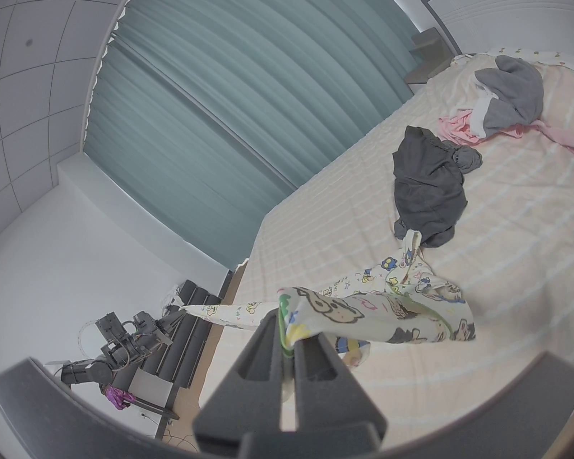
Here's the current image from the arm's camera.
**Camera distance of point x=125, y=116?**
1.360 metres

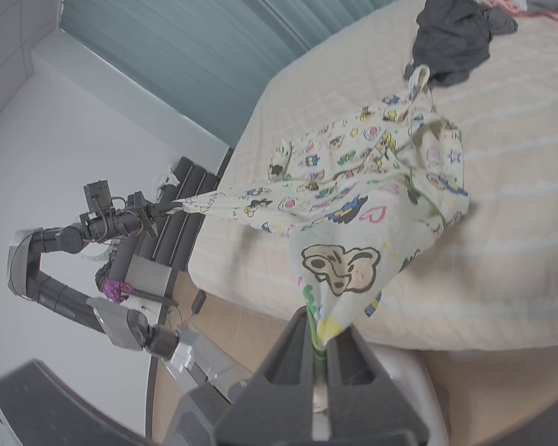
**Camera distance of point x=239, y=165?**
0.962 metres

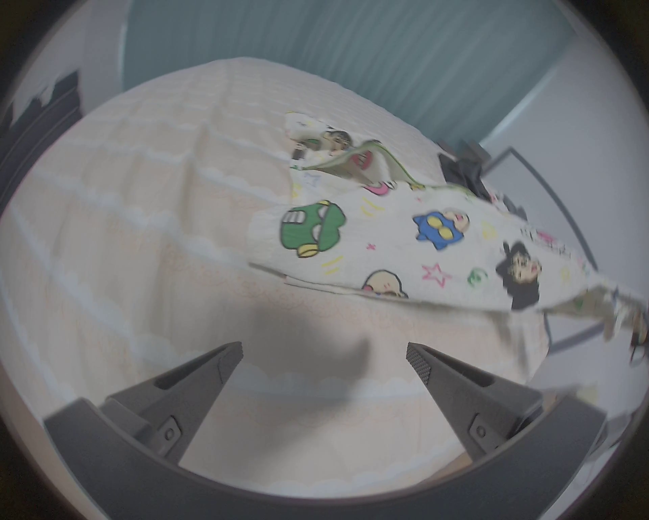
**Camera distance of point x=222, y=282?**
0.108 metres

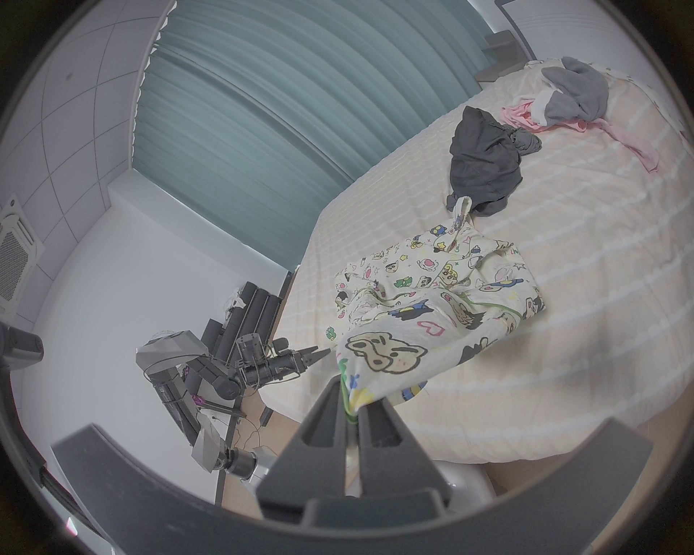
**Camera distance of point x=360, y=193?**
1.114 metres

